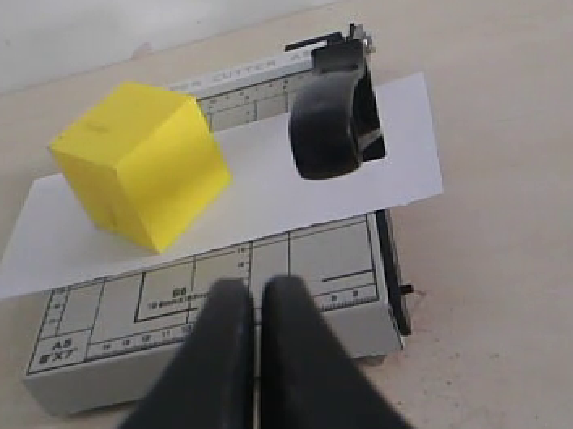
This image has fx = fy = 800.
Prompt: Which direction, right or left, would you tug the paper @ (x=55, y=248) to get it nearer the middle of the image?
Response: Right

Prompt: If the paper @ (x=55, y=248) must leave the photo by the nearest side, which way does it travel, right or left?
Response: Left

